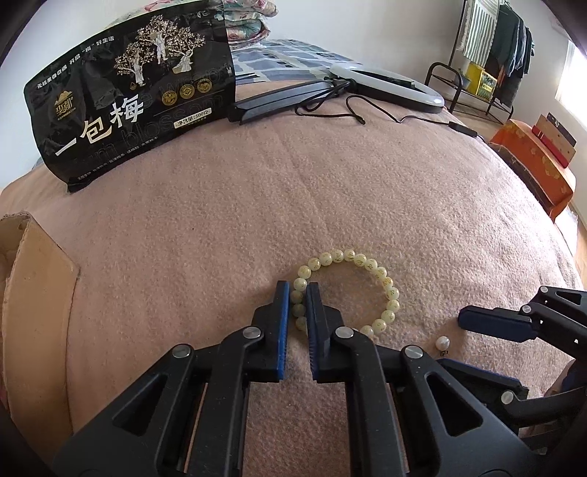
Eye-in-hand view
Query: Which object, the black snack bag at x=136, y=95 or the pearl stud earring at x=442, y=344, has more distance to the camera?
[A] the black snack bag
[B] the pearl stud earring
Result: [A] the black snack bag
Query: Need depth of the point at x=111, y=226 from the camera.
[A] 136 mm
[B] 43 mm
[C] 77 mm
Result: [A] 136 mm
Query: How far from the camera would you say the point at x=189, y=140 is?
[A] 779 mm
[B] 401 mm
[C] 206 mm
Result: [C] 206 mm
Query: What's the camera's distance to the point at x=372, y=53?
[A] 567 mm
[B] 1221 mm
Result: [B] 1221 mm
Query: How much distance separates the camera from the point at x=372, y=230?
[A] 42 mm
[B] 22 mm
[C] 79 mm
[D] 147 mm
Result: [D] 147 mm
